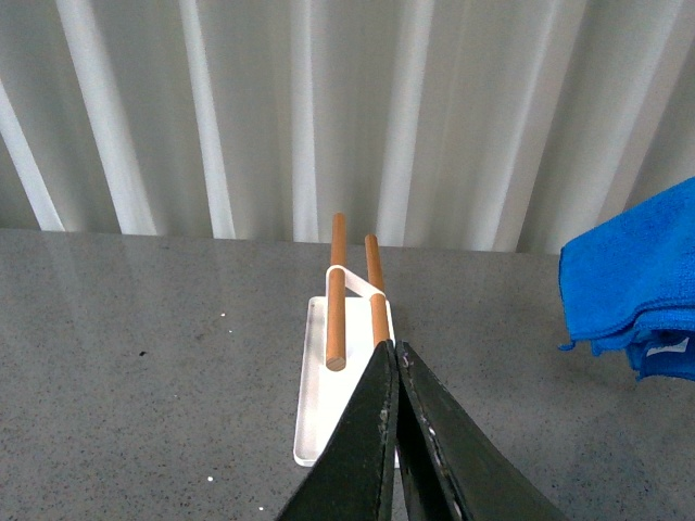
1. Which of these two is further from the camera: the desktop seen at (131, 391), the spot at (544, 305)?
the spot at (544, 305)
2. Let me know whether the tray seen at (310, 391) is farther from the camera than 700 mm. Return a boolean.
false
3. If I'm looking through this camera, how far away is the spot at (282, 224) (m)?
0.779 m
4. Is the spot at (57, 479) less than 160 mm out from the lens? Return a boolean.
false
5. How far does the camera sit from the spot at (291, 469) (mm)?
378 mm
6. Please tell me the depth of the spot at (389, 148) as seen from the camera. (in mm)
661 mm
